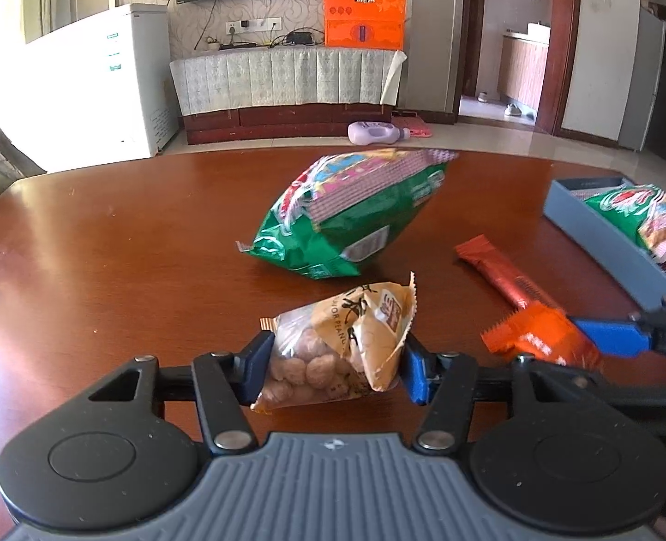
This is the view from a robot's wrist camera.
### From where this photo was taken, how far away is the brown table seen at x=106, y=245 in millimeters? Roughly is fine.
Roughly 285 millimeters

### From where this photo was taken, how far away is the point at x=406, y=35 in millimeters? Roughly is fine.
Roughly 1758 millimeters

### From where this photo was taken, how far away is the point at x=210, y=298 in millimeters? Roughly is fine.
Roughly 236 millimeters

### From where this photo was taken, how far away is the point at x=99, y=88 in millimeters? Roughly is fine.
Roughly 1265 millimeters

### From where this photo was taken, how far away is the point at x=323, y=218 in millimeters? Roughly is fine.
Roughly 165 millimeters

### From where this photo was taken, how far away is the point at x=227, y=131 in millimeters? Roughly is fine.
Roughly 1764 millimeters

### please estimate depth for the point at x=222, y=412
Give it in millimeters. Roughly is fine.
Roughly 75 millimeters

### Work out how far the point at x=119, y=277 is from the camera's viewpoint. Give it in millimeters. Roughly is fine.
Roughly 250 millimeters

